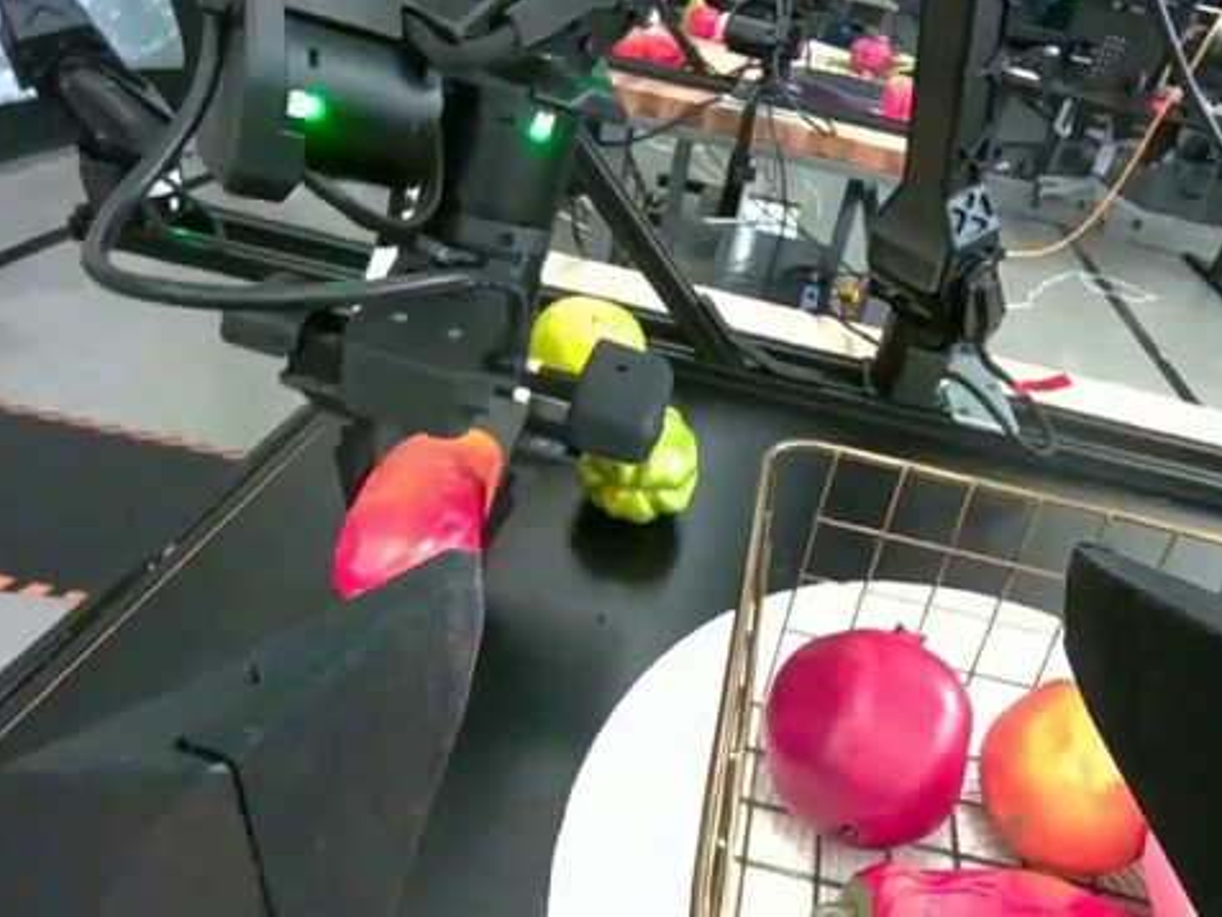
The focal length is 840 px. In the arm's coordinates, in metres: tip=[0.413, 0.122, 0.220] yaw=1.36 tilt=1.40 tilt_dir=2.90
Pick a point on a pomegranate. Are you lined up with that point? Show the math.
Pomegranate: pixel (864, 703)
Where the gripper would land, going straight down: below the image
Error right in the image ≈ 0.072 m
Error up in the image ≈ 0.128 m
Image right, in the arm's axes = (cos(yaw), sin(yaw)) = (cos(1.36), sin(1.36)) = (0.209, 0.978)
Image up, in the arm's axes = (-sin(yaw), cos(yaw)) = (-0.978, 0.209)
Move = error right * image right + error up * image up = 0.072 * (0.209, 0.978) + 0.128 * (-0.978, 0.209) = (-0.110, 0.097) m
New position = tip + move = (0.413, 0.122) + (-0.110, 0.097) = (0.303, 0.219) m
Length of the move = sqrt((-0.110)^2 + 0.097^2) = 0.147 m
Lined up (within 0.02 m)? 0.147 >= 0.02, so no
